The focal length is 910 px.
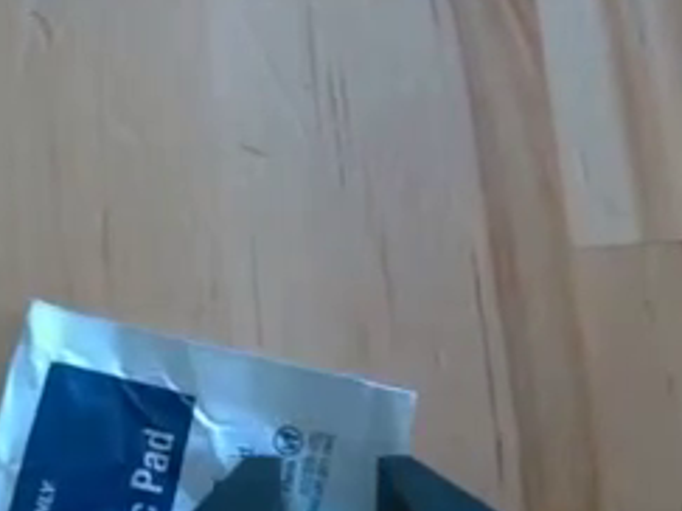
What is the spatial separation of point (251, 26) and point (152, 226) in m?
0.026

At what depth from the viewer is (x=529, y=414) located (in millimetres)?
105

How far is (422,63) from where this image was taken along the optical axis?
4.38 inches

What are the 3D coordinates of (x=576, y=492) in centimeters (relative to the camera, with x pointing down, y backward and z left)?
(2.6, -10.3, -2.6)

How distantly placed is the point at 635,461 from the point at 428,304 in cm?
2.9

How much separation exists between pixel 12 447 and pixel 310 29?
59 mm

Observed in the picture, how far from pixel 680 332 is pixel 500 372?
2.1 centimetres

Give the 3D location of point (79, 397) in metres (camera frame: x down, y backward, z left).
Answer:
(0.015, -0.096, 0.028)

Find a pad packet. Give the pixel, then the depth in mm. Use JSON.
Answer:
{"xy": [88, 484], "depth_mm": 93}

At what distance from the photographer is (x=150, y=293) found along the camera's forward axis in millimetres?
102

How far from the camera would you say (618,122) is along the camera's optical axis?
0.370ft

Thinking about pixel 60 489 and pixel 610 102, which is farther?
pixel 610 102

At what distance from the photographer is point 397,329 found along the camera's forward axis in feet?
0.344

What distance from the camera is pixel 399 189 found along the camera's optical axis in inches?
4.26

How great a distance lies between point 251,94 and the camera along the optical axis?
0.108 m

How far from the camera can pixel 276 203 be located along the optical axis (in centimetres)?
10.6
